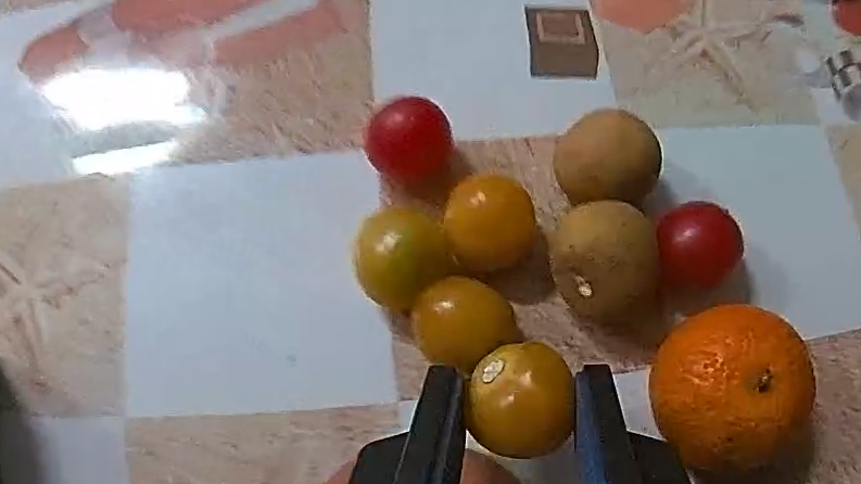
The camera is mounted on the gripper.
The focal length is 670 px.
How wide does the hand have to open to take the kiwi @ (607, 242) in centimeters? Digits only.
2.3
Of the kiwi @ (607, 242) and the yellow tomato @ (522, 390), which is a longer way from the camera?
kiwi
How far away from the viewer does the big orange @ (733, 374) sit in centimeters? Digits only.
12.7
